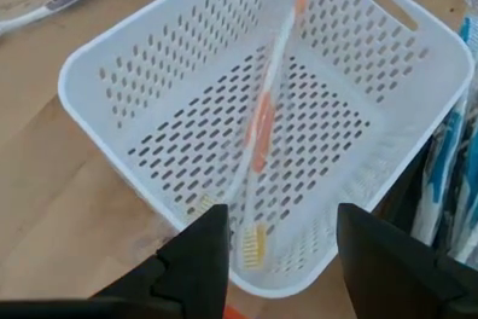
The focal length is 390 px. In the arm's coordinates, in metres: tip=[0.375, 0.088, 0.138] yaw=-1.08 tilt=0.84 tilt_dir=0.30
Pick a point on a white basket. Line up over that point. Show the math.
White basket: at (95, 73)
Going straight down, the gripper lands at: (215, 286)
Gap right in the image ≈ -0.073 m
Gap up in the image ≈ 0.088 m
Image right, in the arm's axes = (cos(yaw), sin(yaw)) = (cos(-1.08), sin(-1.08)) = (0.471, -0.882)
Image up, in the arm's axes = (-sin(yaw), cos(yaw)) = (0.882, 0.471)
Move = gap right · image right + gap up · image up = -0.073 · (0.471, -0.882) + 0.088 · (0.882, 0.471) = (0.043, 0.106) m
Goal = tip + move = (0.375, 0.088) + (0.043, 0.106) = (0.418, 0.194) m
Length of the move = √(0.043² + 0.106²) = 0.114 m
Lined up before moving (within 0.02 m)? 0.114 ≥ 0.02, so no
